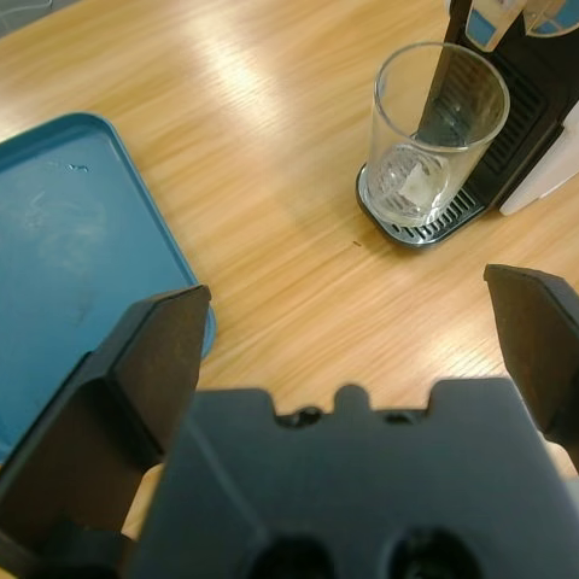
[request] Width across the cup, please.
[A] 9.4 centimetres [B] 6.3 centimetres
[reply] B
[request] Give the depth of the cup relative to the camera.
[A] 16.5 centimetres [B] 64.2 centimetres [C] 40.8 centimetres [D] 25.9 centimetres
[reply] D
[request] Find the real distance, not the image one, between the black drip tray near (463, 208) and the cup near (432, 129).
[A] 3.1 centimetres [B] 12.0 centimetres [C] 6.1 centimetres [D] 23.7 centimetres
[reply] C
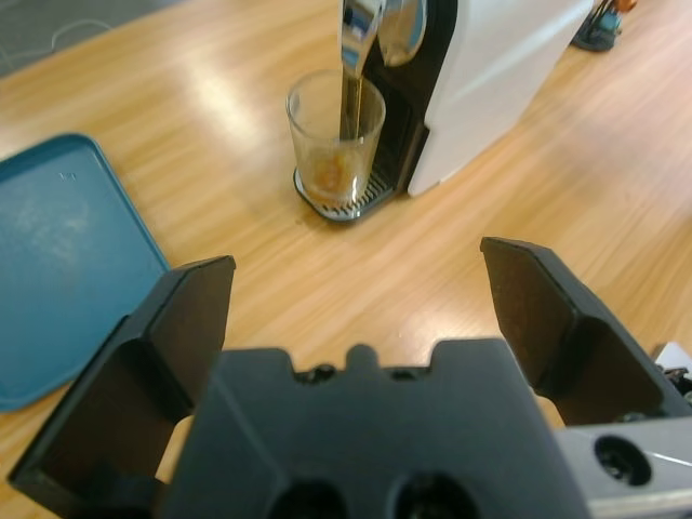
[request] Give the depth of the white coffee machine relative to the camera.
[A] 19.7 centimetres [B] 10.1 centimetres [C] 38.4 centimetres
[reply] A
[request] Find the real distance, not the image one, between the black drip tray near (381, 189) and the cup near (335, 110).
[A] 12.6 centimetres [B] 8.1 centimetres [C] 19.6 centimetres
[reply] B
